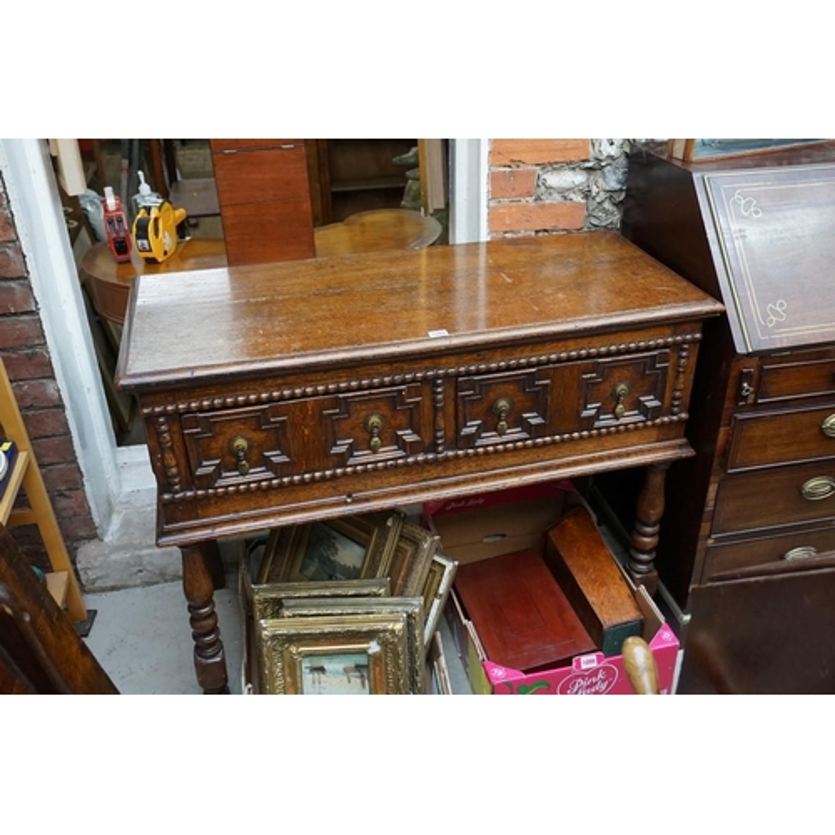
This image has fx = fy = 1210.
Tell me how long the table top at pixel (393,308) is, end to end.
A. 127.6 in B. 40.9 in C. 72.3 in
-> B
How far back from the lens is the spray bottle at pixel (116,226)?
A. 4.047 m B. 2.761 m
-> B
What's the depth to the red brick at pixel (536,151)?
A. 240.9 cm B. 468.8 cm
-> A
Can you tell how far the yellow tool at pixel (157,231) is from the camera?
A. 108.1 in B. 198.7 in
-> A
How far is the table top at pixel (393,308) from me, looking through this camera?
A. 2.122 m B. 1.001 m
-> A
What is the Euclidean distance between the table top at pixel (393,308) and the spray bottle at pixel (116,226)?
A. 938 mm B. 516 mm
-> A
